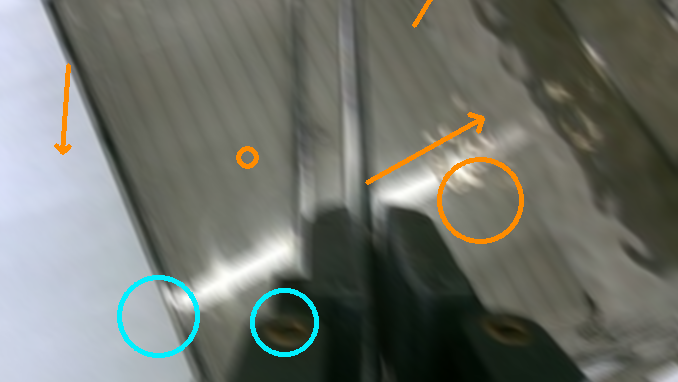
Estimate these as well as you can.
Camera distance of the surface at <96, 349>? I'd estimate 19.4 centimetres.
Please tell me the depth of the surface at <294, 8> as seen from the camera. Its depth is about 25.8 centimetres.
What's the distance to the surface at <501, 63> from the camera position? The depth is 21.7 centimetres.
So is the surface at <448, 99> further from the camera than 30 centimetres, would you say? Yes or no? No.
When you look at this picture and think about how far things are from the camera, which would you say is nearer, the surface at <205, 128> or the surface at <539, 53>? The surface at <539, 53> is nearer the lens.
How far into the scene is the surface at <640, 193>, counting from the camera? I'd say 17.6 centimetres.
